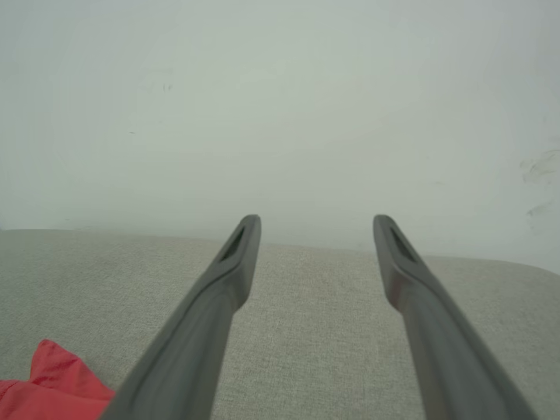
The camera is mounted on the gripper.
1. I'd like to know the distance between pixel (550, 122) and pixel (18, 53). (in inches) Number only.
42.5
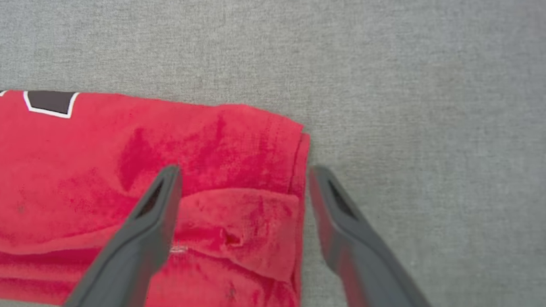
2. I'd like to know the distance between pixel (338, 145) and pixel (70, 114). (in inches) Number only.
6.5
